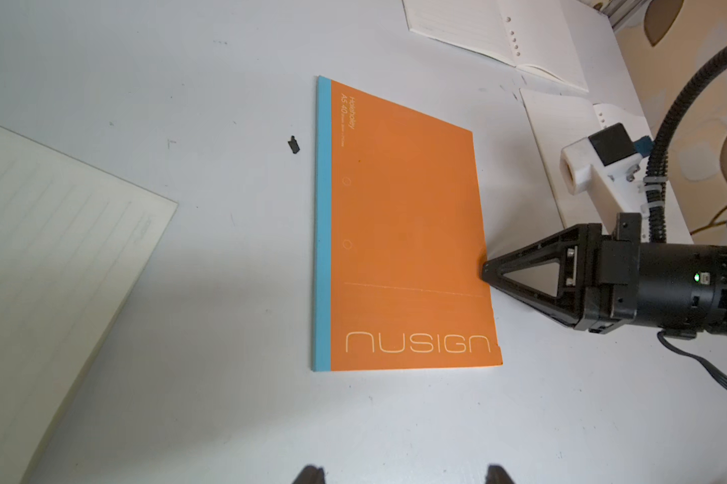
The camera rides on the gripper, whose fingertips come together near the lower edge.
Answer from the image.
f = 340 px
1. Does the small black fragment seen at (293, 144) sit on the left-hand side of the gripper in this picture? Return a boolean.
True
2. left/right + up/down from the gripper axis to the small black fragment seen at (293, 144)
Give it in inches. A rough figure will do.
Left 3 inches and up 3 inches
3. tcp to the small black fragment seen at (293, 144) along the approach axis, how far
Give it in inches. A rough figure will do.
8 inches
